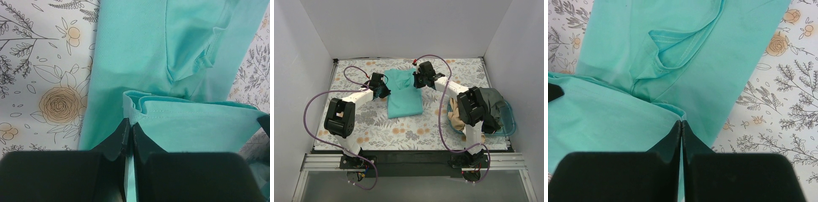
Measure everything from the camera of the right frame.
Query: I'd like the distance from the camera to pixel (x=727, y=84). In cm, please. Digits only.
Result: 21.7
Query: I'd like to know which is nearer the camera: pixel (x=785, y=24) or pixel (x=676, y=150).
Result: pixel (x=676, y=150)
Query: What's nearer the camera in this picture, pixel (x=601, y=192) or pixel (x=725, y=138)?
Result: pixel (x=601, y=192)
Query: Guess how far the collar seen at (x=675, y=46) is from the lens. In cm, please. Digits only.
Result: 22.0
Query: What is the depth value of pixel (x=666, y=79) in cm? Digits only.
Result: 22.4
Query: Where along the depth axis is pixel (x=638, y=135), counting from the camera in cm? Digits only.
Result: 19.9
